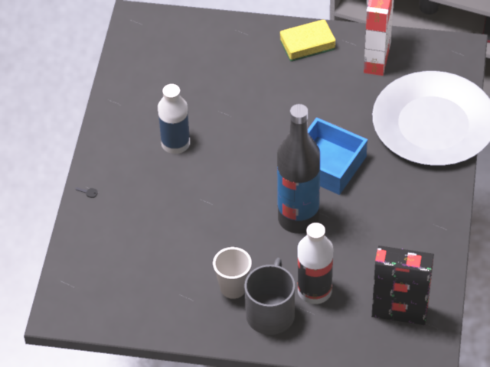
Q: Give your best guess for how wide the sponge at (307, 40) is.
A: 7 cm
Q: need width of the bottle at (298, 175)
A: 7 cm
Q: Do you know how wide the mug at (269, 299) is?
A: 8 cm
